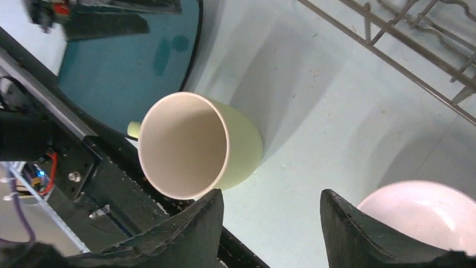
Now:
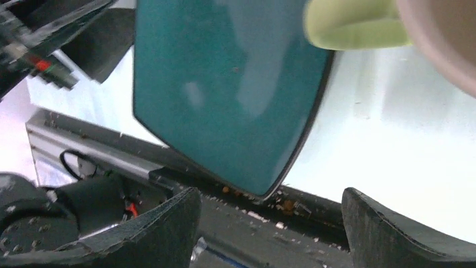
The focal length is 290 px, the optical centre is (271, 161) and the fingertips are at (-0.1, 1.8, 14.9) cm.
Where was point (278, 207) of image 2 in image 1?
[178, 207]
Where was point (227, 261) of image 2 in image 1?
[121, 229]
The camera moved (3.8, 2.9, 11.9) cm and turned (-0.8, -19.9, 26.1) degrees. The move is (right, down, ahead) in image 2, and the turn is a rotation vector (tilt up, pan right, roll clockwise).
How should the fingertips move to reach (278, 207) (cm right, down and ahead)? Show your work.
Match in image 1: (178, 207)
Lens distortion: small
With the camera's turn undone = (178, 207) rotated by (0.8, 19.9, -26.1) degrees = (306, 214)
Disparity in x = 306 - 278 = 28 px
Pixels from centre = 306 - 271 = 35 px
Depth = (focal length × move right - pixels from centre × move ahead) / disparity = (290 × 3.8 - 35 × 11.9) / 28 = (1102 - 416.5) / 28 = 685.5 / 28 = 24.5 cm
Right of the camera = (x - centre x) × depth / focal length = (278 - 271) × 24.5 / 290 = 0.6 cm
Down from the camera = (y - centre y) × depth / focal length = (207 - 161) × 24.5 / 290 = 3.9 cm
Offset = (right, down, depth) - fingertips = (0.6, 3.9, 24.5) - (-0.1, 1.8, 14.9) = (0.7, 2.1, 9.6) cm
If I closed now, would that point be between the fingertips? no
